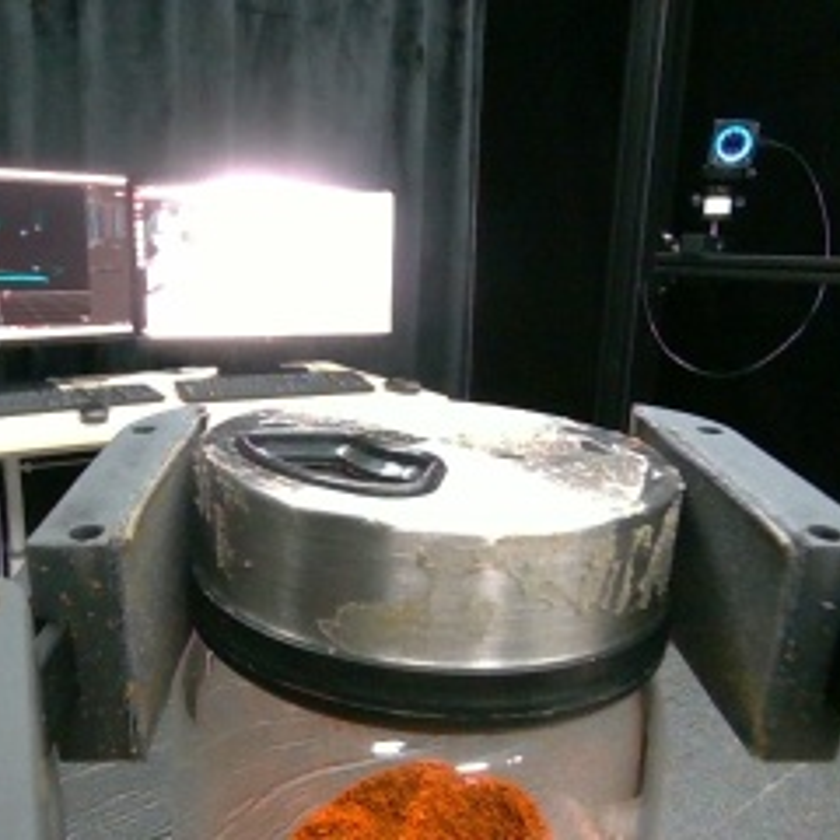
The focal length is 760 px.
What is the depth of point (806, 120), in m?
1.231
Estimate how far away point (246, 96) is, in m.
2.156
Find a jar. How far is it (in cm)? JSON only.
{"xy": [421, 656], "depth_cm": 7.1}
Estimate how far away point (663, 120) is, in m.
1.336
